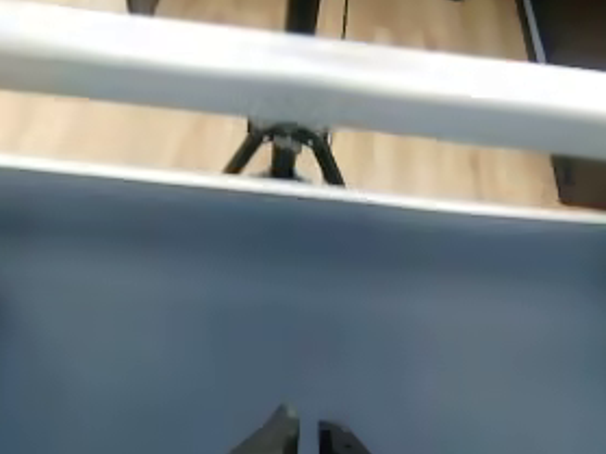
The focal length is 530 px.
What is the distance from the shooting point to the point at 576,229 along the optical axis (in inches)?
13.82

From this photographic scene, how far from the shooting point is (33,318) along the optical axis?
281 millimetres

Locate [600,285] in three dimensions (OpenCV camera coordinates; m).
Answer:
(0.183, 0.038, 0.334)

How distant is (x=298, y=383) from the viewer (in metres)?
0.281

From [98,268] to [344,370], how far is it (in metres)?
0.151

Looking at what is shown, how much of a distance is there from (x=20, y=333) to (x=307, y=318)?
0.512 ft

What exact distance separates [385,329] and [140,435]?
147mm

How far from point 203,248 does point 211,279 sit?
20 mm

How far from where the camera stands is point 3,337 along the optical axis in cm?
27.2

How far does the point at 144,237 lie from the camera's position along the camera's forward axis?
0.311 metres

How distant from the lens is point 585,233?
0.351m

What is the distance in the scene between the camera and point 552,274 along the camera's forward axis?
33.5 cm

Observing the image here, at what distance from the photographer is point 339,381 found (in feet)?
0.935

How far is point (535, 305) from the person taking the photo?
0.324 meters

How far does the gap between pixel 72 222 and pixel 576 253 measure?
0.309 metres

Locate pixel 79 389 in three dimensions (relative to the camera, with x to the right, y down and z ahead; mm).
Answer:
(-117, 86, 265)

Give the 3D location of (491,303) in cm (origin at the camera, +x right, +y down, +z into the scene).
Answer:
(11.3, 4.7, 32.2)

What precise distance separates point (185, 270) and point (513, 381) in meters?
0.197
